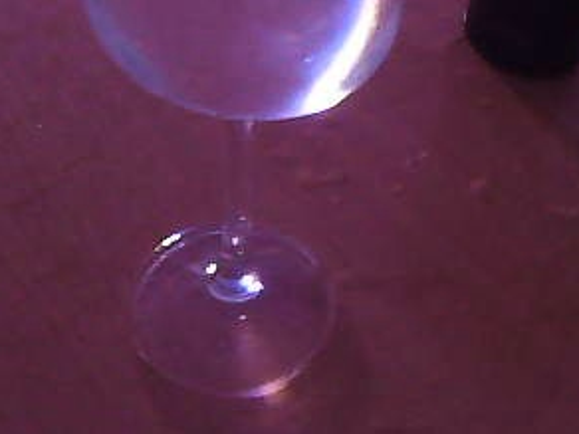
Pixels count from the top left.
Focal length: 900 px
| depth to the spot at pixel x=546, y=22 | 40.5 centimeters |
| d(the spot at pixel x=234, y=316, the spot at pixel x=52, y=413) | 6.7 centimeters |
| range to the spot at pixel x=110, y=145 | 39.0 centimeters |
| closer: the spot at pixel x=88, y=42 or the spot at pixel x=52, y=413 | the spot at pixel x=52, y=413 |
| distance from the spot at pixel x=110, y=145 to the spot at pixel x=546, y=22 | 20.3 centimeters |
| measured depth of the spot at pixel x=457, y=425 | 31.5 centimeters |
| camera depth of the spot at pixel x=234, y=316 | 33.8 centimeters |
